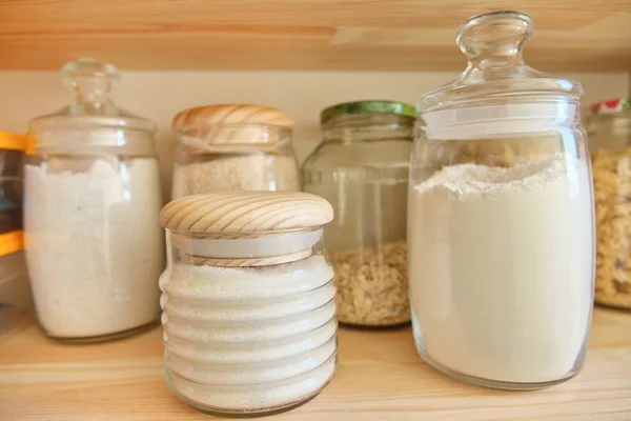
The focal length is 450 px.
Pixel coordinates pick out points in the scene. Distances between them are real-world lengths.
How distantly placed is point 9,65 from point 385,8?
536 millimetres

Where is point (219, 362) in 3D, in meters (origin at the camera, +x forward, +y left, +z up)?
(0.36, 0.08, -0.12)

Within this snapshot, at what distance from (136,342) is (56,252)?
14 cm

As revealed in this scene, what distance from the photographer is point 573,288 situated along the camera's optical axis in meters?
0.39

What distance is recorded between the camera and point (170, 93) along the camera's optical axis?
682 mm

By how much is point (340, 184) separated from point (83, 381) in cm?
35

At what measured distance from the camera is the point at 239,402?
36 centimetres

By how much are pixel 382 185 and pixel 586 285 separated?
24 cm

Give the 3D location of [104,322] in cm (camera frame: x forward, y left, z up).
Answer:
(51, 24, -13)

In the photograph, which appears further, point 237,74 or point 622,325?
point 237,74

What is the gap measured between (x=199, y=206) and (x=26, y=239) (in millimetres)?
297

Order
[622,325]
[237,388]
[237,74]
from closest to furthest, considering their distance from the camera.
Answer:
[237,388] < [622,325] < [237,74]

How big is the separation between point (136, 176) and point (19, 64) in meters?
0.29

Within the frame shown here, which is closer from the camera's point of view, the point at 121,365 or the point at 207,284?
the point at 207,284

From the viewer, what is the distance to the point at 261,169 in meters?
0.51

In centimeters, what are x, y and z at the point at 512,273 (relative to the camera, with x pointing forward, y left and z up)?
(38, -16, -5)

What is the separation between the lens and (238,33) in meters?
0.55

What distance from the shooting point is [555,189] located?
1.23 feet

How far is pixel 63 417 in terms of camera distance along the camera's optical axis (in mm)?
370

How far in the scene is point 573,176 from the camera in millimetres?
386

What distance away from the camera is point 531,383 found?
388mm

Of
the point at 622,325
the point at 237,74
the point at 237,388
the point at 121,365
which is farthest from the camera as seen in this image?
the point at 237,74

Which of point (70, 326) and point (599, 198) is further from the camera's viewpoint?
point (599, 198)
